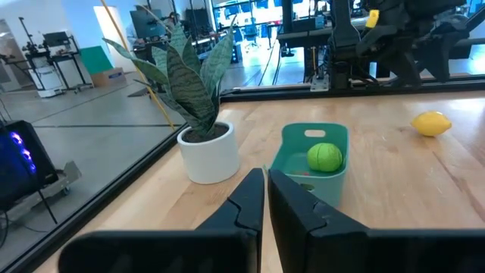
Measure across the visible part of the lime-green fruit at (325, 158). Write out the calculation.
Real span ≈ 4.2 cm
Edge pixels: (325, 142), (325, 171)
Span in the image = 171 - 142 = 29 px
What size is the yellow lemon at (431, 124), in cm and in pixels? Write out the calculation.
Real span ≈ 4.3 cm
Edge pixels: (421, 114), (440, 133)
Span in the image = √((440 - 421)² + (133 - 114)²) = 27 px
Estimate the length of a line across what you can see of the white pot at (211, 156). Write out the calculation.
Real span ≈ 8.9 cm
Edge pixels: (183, 159), (237, 148)
Span in the image = √((237 - 183)² + (159 - 148)²) = 55 px
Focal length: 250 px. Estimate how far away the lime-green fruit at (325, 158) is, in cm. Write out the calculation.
Depth = focal length × real span / span in the image = 250 × 4.2 / 29 = 36.2 cm
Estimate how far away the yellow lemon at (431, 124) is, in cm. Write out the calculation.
Depth = focal length × real span / span in the image = 250 × 4.3 / 27 = 39.8 cm
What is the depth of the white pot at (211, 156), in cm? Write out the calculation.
Depth = focal length × real span / span in the image = 250 × 8.9 / 55 = 40.5 cm
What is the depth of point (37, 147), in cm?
192.5
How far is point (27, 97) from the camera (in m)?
5.181
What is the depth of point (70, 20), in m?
4.865
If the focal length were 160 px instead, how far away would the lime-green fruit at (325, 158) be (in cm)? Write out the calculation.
Depth = focal length × real span / span in the image = 160 × 4.2 / 29 = 23.2 cm
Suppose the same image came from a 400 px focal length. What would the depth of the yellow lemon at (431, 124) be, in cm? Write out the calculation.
Depth = focal length × real span / span in the image = 400 × 4.3 / 27 = 63.7 cm
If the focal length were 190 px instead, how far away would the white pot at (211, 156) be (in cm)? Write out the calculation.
Depth = focal length × real span / span in the image = 190 × 8.9 / 55 = 30.7 cm
